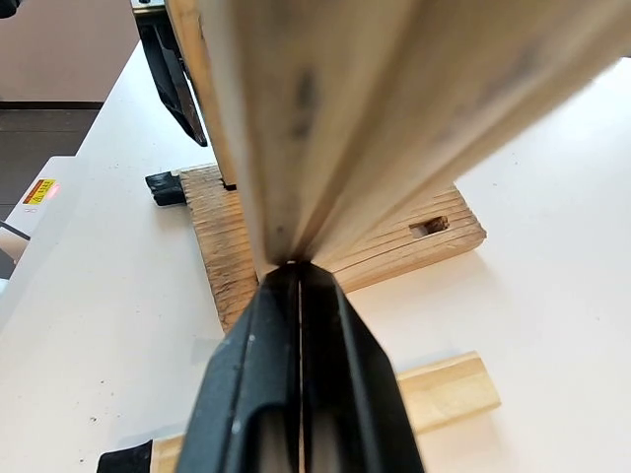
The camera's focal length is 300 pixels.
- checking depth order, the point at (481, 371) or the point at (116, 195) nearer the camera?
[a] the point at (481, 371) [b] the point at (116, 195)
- a
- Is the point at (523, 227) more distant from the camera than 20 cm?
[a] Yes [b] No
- a
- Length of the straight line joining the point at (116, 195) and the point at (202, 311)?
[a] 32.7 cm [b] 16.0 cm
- b
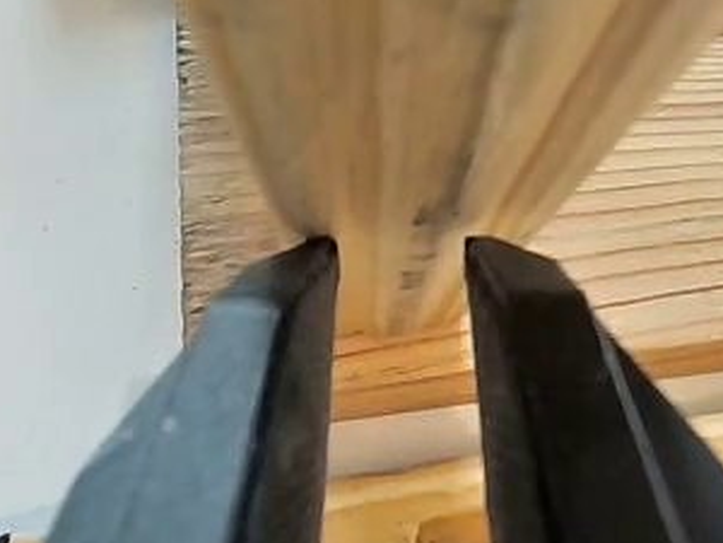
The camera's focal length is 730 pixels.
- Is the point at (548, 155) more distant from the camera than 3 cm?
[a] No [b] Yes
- b
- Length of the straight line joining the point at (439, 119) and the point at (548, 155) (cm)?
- 1.7 cm
